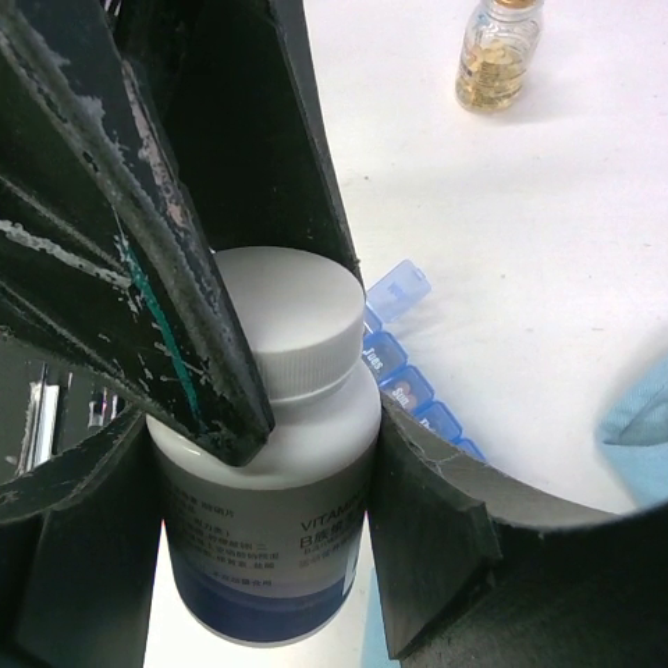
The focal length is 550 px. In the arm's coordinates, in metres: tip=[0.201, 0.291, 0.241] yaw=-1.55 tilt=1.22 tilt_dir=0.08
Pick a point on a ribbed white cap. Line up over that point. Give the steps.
Ribbed white cap: pixel (297, 299)
Where the gripper would land: (267, 397)
Offset right in the picture ~ 0.013 m
Offset up in the picture ~ 0.007 m
Picture right, in the arm's axes = (cos(yaw), sin(yaw)) = (cos(-1.55), sin(-1.55)) = (0.021, -1.000)
Picture up, in the arm's axes = (-sin(yaw), cos(yaw)) = (1.000, 0.021)
Move = offset right * picture right + offset up * picture up = 0.013 * (0.021, -1.000) + 0.007 * (1.000, 0.021) = (0.007, -0.013) m
Target = tip + move = (0.201, 0.291) + (0.007, -0.013) = (0.208, 0.278) m
Length of the move = sqrt(0.007**2 + (-0.013)**2) = 0.015 m
Lined up before the move (within 0.02 m)? 0.015 < 0.02, so yes
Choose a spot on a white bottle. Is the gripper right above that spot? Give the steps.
White bottle: pixel (263, 532)
Where the gripper would land: (267, 397)
Offset right in the picture ~ 0.005 m
Offset up in the picture ~ -0.034 m
Picture right, in the arm's axes = (cos(yaw), sin(yaw)) = (cos(-1.55), sin(-1.55)) = (0.021, -1.000)
Picture up, in the arm's axes = (-sin(yaw), cos(yaw)) = (1.000, 0.021)
Move = offset right * picture right + offset up * picture up = 0.005 * (0.021, -1.000) + (-0.034) * (1.000, 0.021) = (-0.034, -0.006) m
Target = tip + move = (0.201, 0.291) + (-0.034, -0.006) = (0.167, 0.285) m
Length of the move = sqrt((-0.034)**2 + (-0.006)**2) = 0.035 m
Lined up (within 0.02 m)? 0.035 >= 0.02, so no
